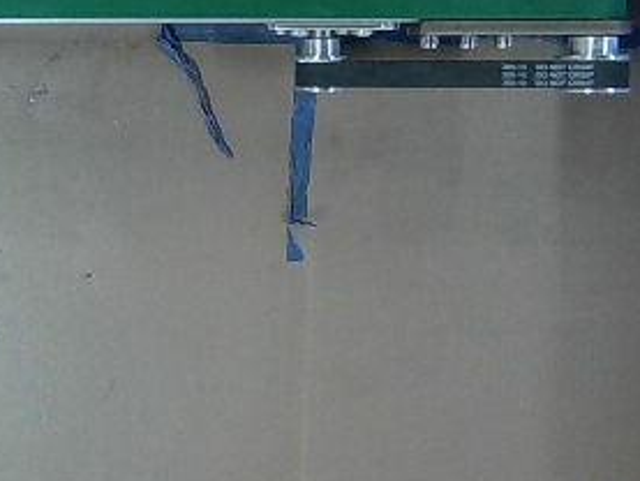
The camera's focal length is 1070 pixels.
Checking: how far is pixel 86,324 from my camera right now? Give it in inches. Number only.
18.8

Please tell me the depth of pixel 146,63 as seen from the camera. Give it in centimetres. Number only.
46.2

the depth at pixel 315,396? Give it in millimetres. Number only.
497

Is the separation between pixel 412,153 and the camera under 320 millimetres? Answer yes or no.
no

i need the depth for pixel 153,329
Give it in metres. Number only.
0.483

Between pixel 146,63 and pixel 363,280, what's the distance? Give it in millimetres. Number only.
137

